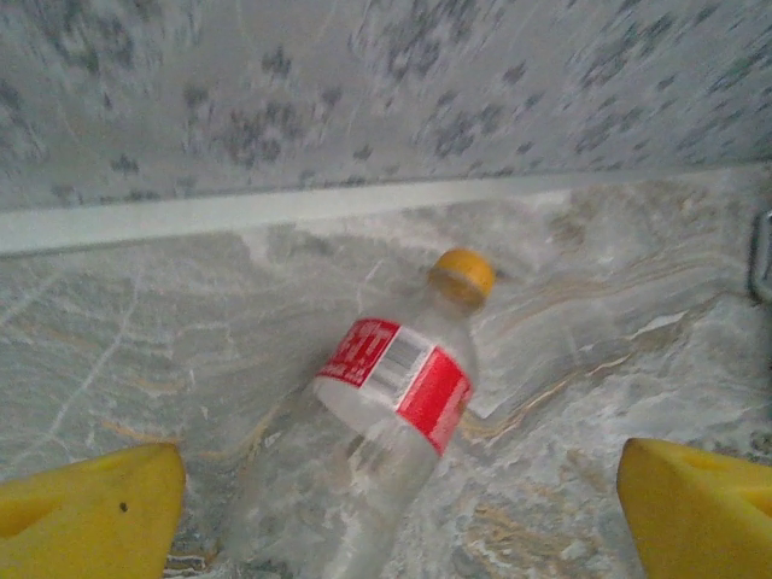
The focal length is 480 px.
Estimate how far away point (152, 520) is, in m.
0.08
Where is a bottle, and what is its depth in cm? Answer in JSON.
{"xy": [352, 446], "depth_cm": 16.9}
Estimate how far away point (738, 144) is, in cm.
41.8
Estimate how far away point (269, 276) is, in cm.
23.3
